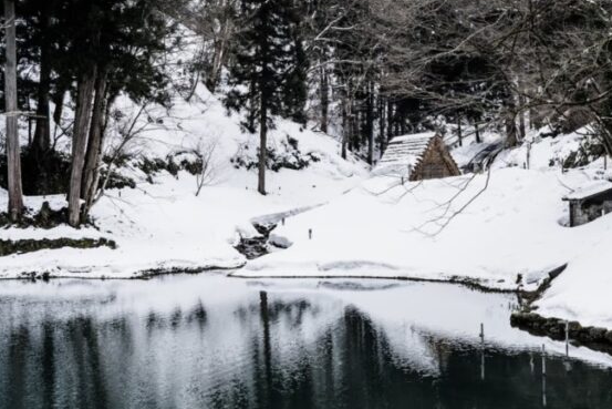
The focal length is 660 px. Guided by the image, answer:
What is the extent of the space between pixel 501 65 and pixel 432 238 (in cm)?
1162

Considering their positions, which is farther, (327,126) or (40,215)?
(327,126)

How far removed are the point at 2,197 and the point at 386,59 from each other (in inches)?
792

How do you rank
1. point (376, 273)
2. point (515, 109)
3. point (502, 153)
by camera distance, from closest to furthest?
point (515, 109), point (376, 273), point (502, 153)

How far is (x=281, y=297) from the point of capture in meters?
21.6

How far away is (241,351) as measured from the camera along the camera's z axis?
14746 mm

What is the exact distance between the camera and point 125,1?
2522 cm

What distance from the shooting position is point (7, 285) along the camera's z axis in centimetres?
2379

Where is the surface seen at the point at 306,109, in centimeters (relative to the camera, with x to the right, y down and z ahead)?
(9, -718, 4990)

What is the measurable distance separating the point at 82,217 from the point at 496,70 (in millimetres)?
18303

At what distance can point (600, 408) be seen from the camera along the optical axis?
33.5 feet

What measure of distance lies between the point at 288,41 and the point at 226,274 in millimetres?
17109

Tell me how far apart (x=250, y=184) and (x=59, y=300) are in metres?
18.7

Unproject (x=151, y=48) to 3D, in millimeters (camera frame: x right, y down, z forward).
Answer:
(-5779, -5891, 25579)

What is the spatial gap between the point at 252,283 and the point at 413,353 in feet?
36.5

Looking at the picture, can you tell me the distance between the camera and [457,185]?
29.7 metres

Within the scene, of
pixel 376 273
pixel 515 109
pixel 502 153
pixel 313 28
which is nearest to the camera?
pixel 515 109

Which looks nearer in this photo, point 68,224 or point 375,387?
point 375,387

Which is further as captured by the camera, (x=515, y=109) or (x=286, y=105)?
(x=286, y=105)

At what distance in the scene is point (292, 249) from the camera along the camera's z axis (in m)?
27.7

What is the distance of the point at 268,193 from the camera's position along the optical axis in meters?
38.6

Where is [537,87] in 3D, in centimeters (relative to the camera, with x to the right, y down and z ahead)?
(604, -307, 1669)

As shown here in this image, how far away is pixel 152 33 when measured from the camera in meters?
26.1
